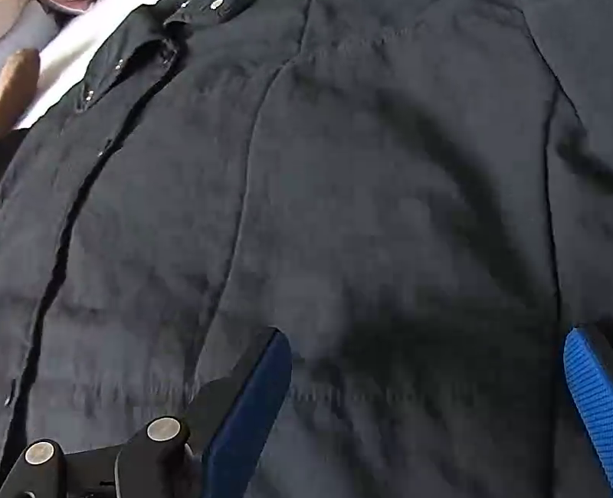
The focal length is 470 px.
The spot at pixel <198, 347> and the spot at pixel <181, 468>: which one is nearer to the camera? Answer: The spot at pixel <181, 468>.
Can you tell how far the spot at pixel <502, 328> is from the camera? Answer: Approximately 102 millimetres.
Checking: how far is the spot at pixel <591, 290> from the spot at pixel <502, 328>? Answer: Approximately 24 millimetres.
